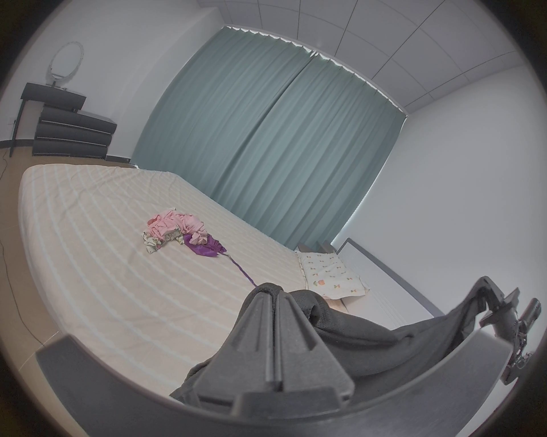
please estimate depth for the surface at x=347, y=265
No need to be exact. Relative to the camera, the surface at x=347, y=265 sits at a depth of 124 cm.
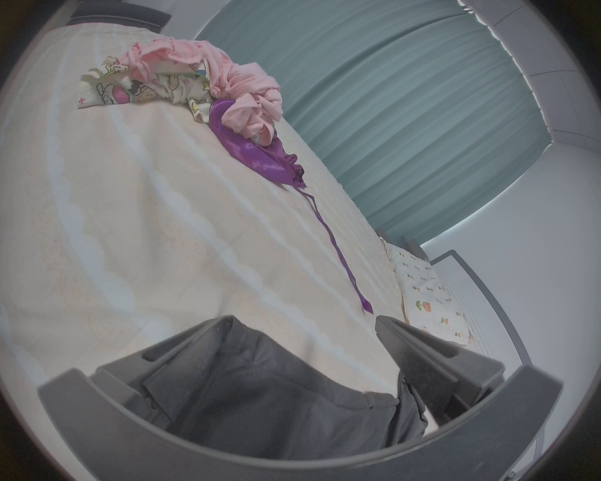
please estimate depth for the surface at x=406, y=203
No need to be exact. Relative to the camera, the surface at x=406, y=203 sits at a depth of 121 cm.
